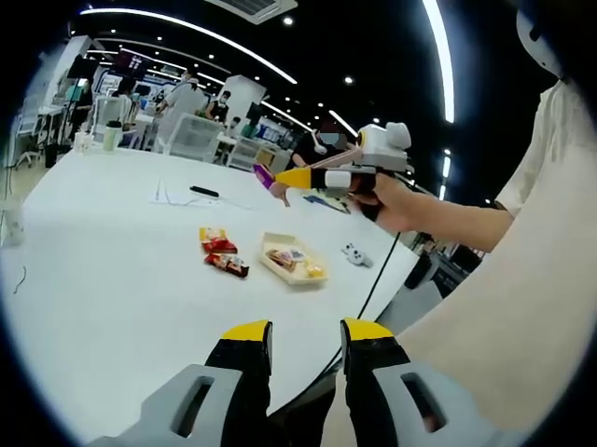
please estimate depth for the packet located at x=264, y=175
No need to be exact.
26 cm
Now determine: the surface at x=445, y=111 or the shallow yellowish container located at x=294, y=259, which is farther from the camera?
The surface at x=445, y=111
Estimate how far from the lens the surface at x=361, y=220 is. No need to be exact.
172 cm
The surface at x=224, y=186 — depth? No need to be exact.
82 cm
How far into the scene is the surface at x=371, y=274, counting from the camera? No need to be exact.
73 cm
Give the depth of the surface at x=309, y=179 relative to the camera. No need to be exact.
25 cm
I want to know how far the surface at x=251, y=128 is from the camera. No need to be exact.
357 cm
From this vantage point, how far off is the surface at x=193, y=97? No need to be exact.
160 cm
